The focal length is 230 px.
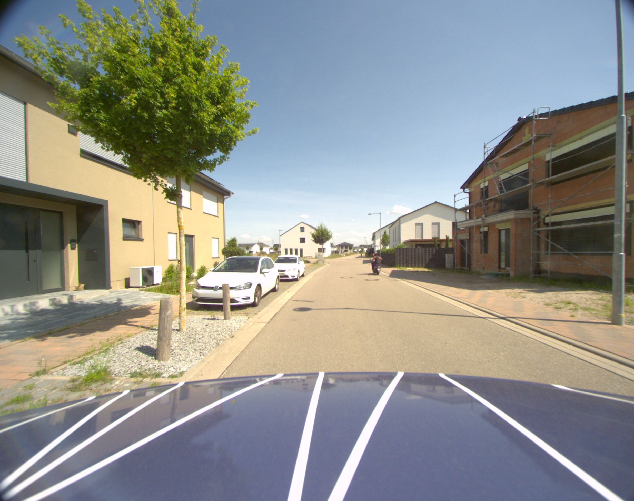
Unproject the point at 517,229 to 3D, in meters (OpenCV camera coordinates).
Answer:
(9.45, -0.96, 10.76)

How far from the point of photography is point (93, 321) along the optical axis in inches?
220

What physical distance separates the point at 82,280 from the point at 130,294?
1.48 meters

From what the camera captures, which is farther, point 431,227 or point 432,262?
point 431,227

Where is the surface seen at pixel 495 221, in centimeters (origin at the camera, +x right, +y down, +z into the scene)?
(940, -152, 1206)

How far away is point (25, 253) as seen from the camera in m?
6.49

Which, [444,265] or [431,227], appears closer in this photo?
[444,265]

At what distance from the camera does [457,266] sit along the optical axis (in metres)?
15.9

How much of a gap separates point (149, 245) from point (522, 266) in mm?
17112

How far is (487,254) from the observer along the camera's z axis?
14.4m

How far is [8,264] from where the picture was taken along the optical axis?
614cm

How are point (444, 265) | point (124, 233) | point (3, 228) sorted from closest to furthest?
point (3, 228) → point (124, 233) → point (444, 265)

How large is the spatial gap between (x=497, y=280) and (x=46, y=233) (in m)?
17.8

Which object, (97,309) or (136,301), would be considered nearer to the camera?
(97,309)

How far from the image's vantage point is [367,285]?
38.4 ft

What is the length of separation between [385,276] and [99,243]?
1395cm

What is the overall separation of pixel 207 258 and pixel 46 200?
360 inches

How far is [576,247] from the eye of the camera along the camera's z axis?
8974 mm

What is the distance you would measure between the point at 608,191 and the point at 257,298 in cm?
1235

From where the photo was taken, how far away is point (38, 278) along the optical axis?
22.0ft

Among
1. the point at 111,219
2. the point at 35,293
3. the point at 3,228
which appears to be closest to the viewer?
the point at 3,228

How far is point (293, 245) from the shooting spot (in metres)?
62.5

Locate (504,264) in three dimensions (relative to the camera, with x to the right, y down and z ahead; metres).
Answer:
(10.59, 0.77, 12.87)
